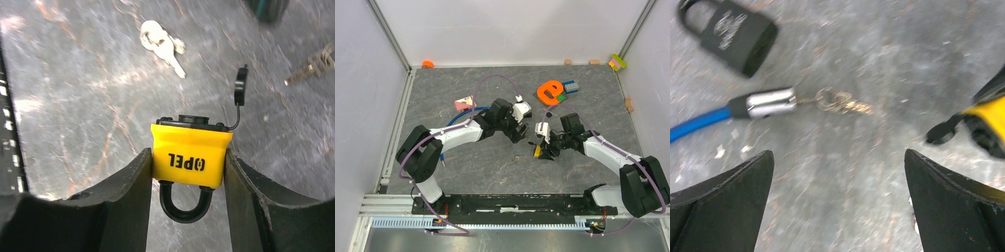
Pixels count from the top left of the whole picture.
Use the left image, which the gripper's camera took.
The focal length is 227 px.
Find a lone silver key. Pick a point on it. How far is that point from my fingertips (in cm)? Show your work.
Where the fingertips would meet: pixel (189, 152), depth ≈ 15.0 cm
Lone silver key: pixel (161, 46), depth ≈ 19.6 cm
Ahead = object depth − fingertip depth = 19.6 − 15.0 = 4.6 cm
Right of the fingertips ≈ -2.4 cm
Down from the fingertips ≈ -8.7 cm
Total distance = √(ahead² + right² + down²) = √(4.6² + (-2.4)² + (-8.7)²) = 10.1 cm
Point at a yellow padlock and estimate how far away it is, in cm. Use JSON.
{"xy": [191, 152], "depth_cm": 13.0}
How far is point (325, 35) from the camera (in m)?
0.19
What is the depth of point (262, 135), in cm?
19.1
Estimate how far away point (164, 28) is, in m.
0.20
